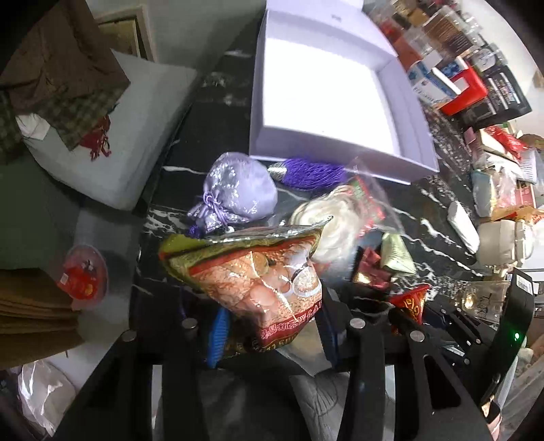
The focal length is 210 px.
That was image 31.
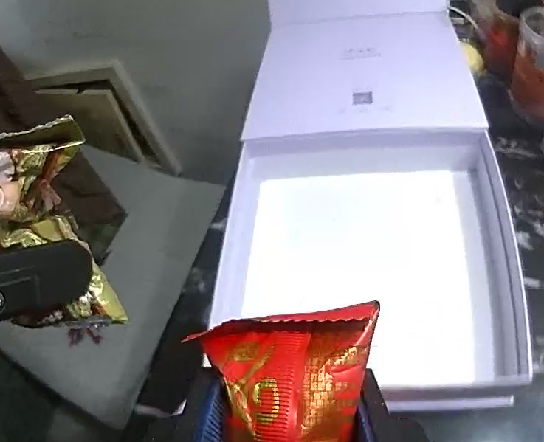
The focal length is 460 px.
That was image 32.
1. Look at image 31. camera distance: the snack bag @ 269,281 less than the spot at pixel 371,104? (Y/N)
Y
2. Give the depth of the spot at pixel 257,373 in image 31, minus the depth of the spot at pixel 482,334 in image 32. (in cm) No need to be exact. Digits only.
-13
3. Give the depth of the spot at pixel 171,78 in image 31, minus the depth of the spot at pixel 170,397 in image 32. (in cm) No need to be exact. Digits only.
11
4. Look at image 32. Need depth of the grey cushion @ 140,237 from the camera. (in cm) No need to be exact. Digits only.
84
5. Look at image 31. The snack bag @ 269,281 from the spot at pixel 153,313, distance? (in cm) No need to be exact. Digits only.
15
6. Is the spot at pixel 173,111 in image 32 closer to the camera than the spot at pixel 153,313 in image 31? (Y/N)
N
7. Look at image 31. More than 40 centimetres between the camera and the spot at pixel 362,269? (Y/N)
N
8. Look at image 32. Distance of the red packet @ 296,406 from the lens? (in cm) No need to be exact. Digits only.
9
